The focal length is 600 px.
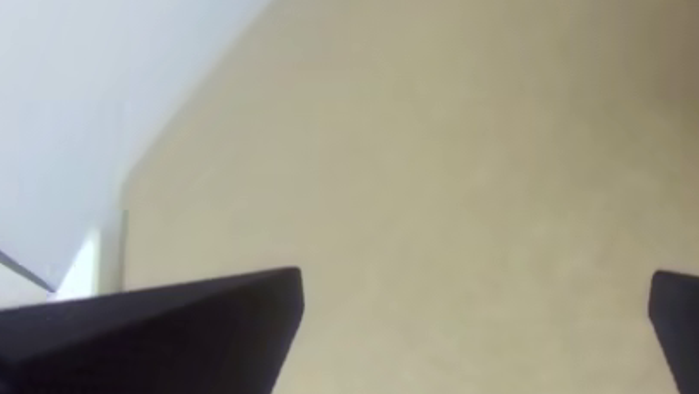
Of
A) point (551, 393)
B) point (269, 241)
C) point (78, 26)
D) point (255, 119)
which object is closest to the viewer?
point (551, 393)

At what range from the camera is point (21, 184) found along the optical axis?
82.0 centimetres

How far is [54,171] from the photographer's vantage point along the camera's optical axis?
2.689ft

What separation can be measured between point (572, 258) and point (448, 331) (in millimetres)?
52

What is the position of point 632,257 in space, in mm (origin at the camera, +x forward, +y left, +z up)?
(162, -83, -20)

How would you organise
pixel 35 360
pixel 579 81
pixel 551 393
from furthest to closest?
pixel 579 81
pixel 551 393
pixel 35 360

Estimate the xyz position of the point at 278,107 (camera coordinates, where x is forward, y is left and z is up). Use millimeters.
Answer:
(404, 50, 60)

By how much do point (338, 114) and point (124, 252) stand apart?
0.924 ft

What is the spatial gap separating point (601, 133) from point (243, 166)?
26.0 cm

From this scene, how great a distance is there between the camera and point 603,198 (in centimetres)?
18.0

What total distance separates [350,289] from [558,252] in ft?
0.326

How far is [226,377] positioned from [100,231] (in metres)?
0.491

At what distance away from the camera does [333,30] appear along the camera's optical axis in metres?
0.400

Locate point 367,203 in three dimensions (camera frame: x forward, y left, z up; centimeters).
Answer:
(27.4, -0.8, -0.3)

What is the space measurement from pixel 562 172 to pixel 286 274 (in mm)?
123

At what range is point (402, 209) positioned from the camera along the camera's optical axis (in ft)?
0.832

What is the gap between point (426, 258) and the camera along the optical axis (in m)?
0.228

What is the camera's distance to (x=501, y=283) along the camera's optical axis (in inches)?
7.71

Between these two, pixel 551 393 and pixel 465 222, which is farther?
pixel 465 222

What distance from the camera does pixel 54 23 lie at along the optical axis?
69.5 centimetres

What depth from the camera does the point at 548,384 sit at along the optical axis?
165 mm

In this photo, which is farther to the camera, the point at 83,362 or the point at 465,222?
the point at 465,222

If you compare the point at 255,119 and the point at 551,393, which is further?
the point at 255,119
